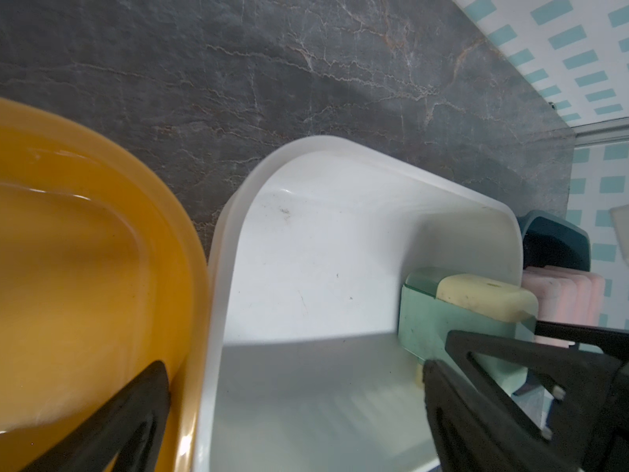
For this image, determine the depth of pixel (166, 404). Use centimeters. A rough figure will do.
9 cm

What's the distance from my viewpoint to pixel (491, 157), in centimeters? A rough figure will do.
34 cm

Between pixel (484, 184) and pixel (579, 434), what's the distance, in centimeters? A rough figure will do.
25 cm

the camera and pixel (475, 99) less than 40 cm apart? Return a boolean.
true

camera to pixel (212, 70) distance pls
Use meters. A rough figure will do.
0.14 m

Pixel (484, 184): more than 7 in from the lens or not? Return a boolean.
true

